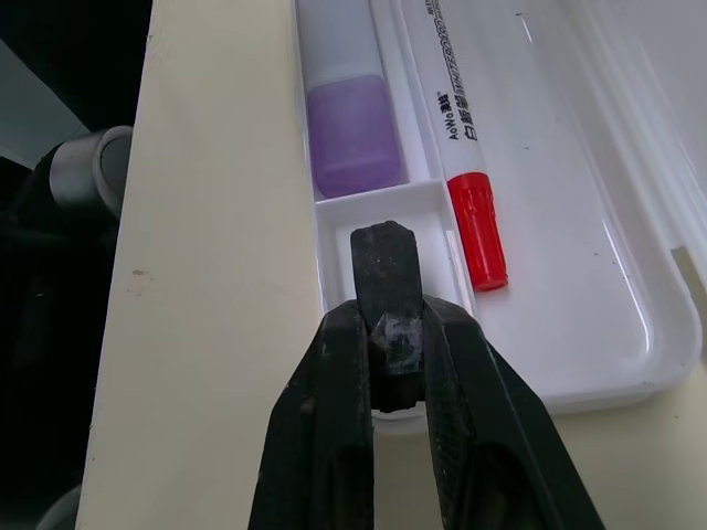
(1) Which is nearer in depth, the spot at pixel (x=678, y=392) or the spot at pixel (x=112, y=180)?
Solution: the spot at pixel (x=678, y=392)
(2) Is the spot at pixel (x=571, y=288) out past 5 centimeters from the camera? Write 1 for yes and 0 for no.
Solution: 1
(3) Which has more distance from the camera: the spot at pixel (x=241, y=84) or the spot at pixel (x=398, y=183)?
Solution: the spot at pixel (x=241, y=84)
(4) Give me the depth of the spot at pixel (x=504, y=317).
Solution: 12.2 centimeters
(5) How far off is the spot at pixel (x=398, y=183) from the spot at pixel (x=504, y=317)?
Solution: 4.9 centimeters
